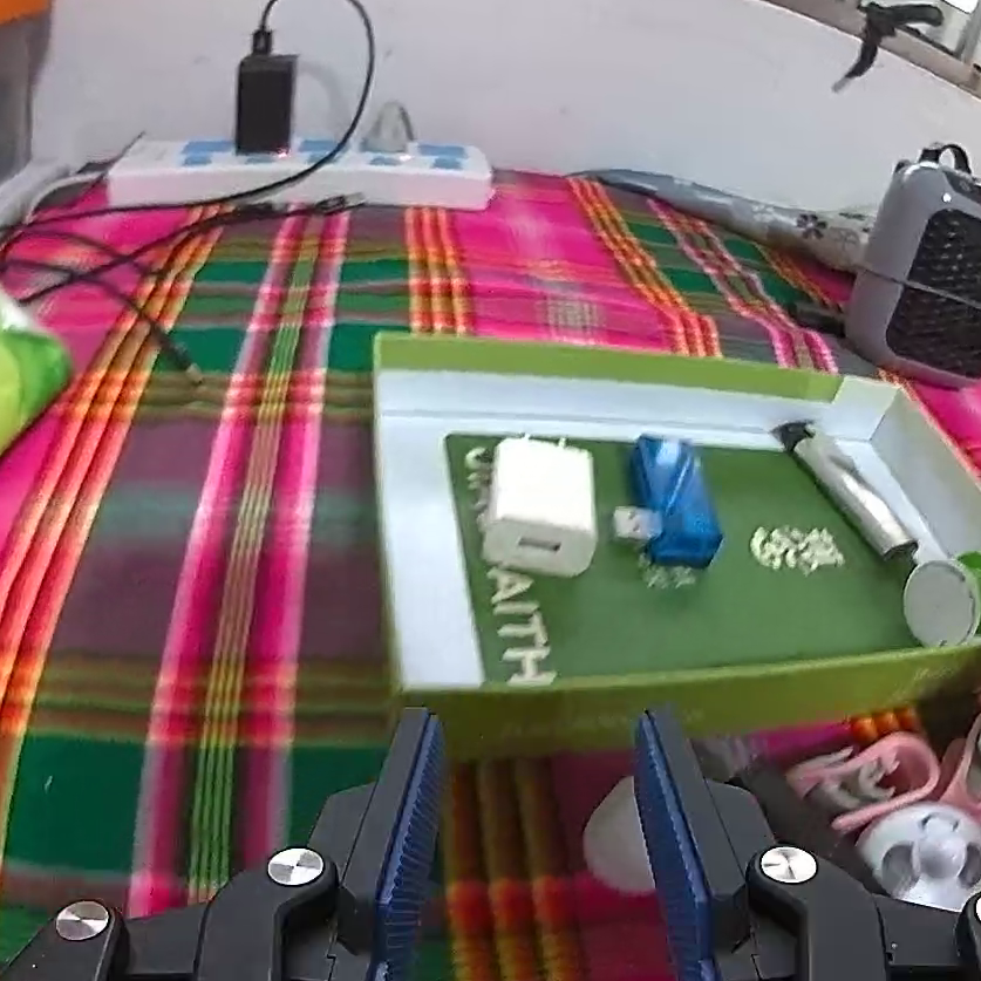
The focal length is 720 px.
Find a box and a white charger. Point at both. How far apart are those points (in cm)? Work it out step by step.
Box: at (433, 387), depth: about 26.3 cm
White charger: at (537, 524), depth: about 21.5 cm
Offset in the image plane: about 6.5 cm
Depth offset = 26.3 - 21.5 = 4.8 cm
Distance = sqrt(offset in the image plane^2 + depth offset^2) = sqrt(6.5^2 + 4.8^2) = 8.1 cm
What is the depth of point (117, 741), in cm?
16.0
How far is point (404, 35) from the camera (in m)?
0.452
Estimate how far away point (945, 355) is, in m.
0.375
